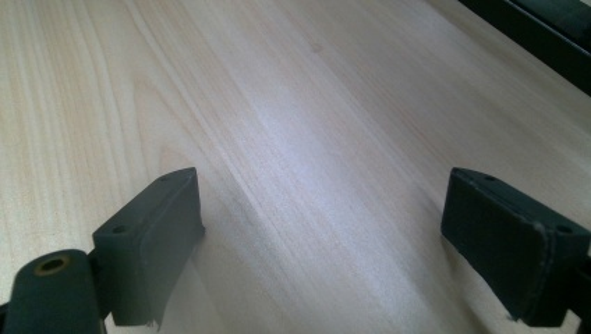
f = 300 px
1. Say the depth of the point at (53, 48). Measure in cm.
About 14.6 centimeters
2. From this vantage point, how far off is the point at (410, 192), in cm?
About 10.7 centimeters
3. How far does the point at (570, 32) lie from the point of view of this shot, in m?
About 0.129 meters
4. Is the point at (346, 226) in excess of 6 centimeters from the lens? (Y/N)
Y
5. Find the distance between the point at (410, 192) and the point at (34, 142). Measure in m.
About 0.146 meters
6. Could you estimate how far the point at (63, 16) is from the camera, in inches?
About 6.2 inches
